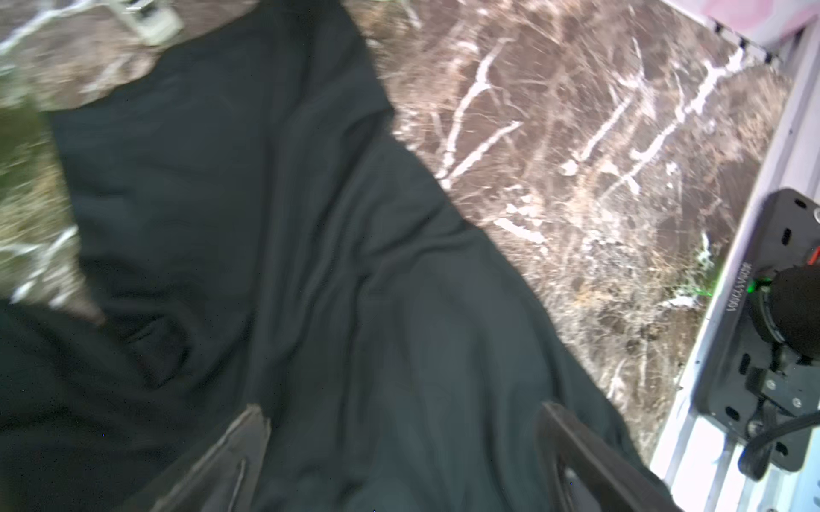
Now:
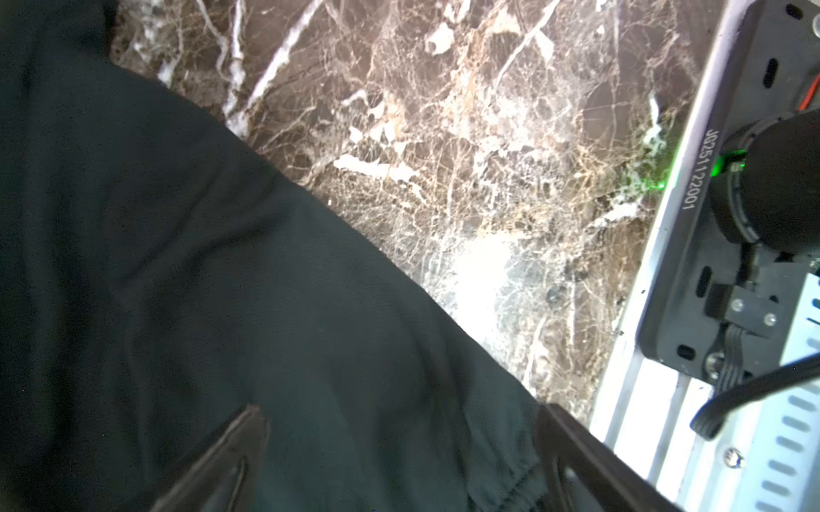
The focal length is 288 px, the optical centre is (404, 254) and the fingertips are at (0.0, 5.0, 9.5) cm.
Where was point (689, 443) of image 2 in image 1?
[736, 499]
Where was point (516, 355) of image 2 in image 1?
[601, 382]
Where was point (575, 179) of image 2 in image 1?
[650, 271]
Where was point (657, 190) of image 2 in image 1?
[707, 294]
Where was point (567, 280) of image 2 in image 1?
[641, 338]
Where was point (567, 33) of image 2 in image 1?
[648, 182]
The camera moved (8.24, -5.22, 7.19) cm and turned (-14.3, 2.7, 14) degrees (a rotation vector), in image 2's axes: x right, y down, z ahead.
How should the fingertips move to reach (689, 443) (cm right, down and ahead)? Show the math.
Same point in image 1: (736, 499)
Lens distortion: small
Without the rotation = (736, 499) rotated by (14.3, -2.7, -14) degrees = (702, 321)
Disparity in y = 321 - 443 = -122 px
Pixels from centre = 321 - 254 = 67 px
Depth = (focal length * move down - pixels from centre * move ahead) / disparity = (288 * (-5.22) - 67 * 7.19) / (-122) = (-1503.36 - 481.73) / (-122) = -1985.09 / (-122) = 16.3 cm
Right of the camera: about 16.3 cm
Down from the camera: about 10.1 cm
From the fingertips = (right, down, depth) - fingertips = (16.3, 10.1, 16.3) - (0.0, 5.0, 9.5) = (16.3, 5.1, 6.8) cm
Would closing now pinch that exact spot? no
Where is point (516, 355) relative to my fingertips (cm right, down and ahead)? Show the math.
Same point in image 1: (601, 382)
Lens distortion: small
Without the rotation = (601, 382) rotated by (14.3, -2.7, -14) degrees = (586, 257)
Disparity in y = 257 - 355 = -98 px
Pixels from centre = 257 - 254 = 3 px
Depth = (focal length * move down - pixels from centre * move ahead) / disparity = (288 * (-5.22) - 3 * 7.19) / (-98) = (-1503.36 - 21.57) / (-98) = -1524.93 / (-98) = 15.6 cm
Right of the camera: about 6.1 cm
Down from the camera: about 5.1 cm
From the fingertips = (right, down, depth) - fingertips = (6.1, 5.1, 15.6) - (0.0, 5.0, 9.5) = (6.1, 0.1, 6.1) cm
Would closing now pinch that exact spot? no
